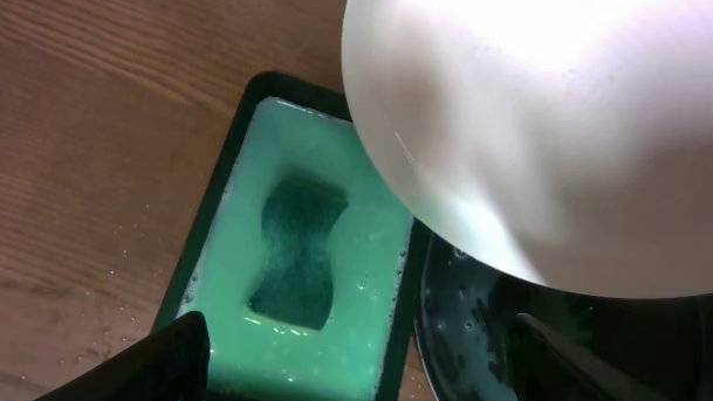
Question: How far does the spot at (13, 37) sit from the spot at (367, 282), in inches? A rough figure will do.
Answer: It comes to 15 inches.

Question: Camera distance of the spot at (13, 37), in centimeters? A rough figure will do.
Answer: Around 33 centimeters.

